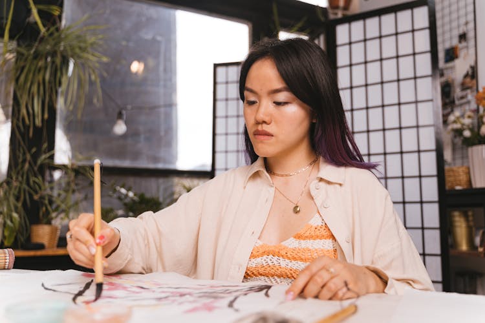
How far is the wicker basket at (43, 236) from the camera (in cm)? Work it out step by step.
Edges: (30, 235), (59, 235)
Actual size ≈ 18.8 cm
Apparent size = 59 - 30 = 29 px
Focal length ≈ 450 px
Distance from the camera = focal length * actual size / apparent size = 450 * 18.8 / 29 = 291.7 cm
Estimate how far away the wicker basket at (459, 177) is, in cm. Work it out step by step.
Edges: (445, 178), (470, 178)
Actual size ≈ 18.0 cm
Apparent size = 470 - 445 = 25 px
Distance from the camera = focal length * actual size / apparent size = 450 * 18.0 / 25 = 324.0 cm
